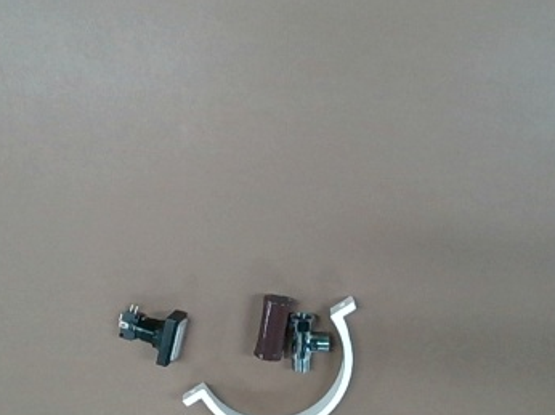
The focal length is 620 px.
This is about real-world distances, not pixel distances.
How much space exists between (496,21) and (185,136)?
1.001 ft

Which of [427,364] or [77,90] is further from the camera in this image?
[427,364]

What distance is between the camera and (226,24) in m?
0.586

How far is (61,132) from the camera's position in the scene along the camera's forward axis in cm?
59.3

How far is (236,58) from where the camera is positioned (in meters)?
0.590

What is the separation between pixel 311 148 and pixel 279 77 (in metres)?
0.072

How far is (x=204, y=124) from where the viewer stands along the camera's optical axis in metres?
0.596

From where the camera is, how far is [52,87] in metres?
0.588

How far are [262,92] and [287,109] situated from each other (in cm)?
2.9

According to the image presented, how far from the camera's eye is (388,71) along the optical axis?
59.4cm

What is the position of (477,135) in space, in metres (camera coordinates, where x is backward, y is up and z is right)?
(-0.603, 0.067, 0.187)

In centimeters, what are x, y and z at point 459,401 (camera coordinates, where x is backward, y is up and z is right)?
(-63.5, -20.0, 18.7)

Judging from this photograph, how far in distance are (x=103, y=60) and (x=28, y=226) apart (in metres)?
0.178

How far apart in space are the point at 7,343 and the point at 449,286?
1.486 ft

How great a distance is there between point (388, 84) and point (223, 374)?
0.328 meters

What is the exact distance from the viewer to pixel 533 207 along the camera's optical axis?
613mm

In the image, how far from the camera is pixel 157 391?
626 millimetres

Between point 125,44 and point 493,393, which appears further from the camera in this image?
point 493,393

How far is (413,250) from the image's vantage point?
615 mm

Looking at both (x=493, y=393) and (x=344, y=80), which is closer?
(x=344, y=80)

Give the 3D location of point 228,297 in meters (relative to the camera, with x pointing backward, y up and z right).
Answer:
(-0.616, -0.090, -0.049)
